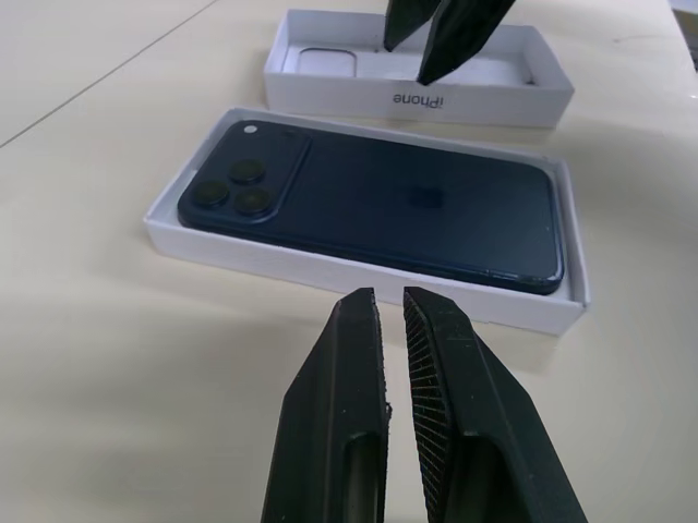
Which is nearest the camera out of pixel column 513, row 78 and the white box at column 328, row 274? -> The white box at column 328, row 274.
Which one is deeper in the image, pixel column 411, row 264 or pixel column 352, row 29? -> Pixel column 352, row 29.
How far is the white box at column 328, row 274 from pixel column 411, row 264, in centimetres? -> 3.3 cm.
